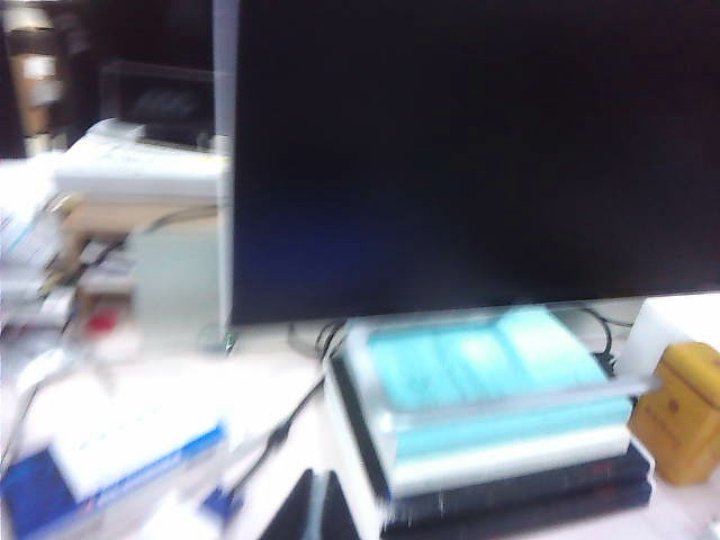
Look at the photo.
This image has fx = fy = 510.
| farther from camera (the spot at (539,118) vs the spot at (280,468)) | spot at (280,468) |
| the spot at (117,187) range from camera (centimeters) | 65 |
| farther from camera (the spot at (73,379) vs the spot at (250,219)) | spot at (73,379) |
| the spot at (450,441) depth value (centimeters) | 45 |
| distance from camera to the spot at (350,260) (centimeters) | 39 |
| point-to-point distance the spot at (539,118)–the spot at (280,468) (centimeters) | 40 |
| the spot at (450,441) to the spot at (73,379) straight line (centimeters) | 43 |
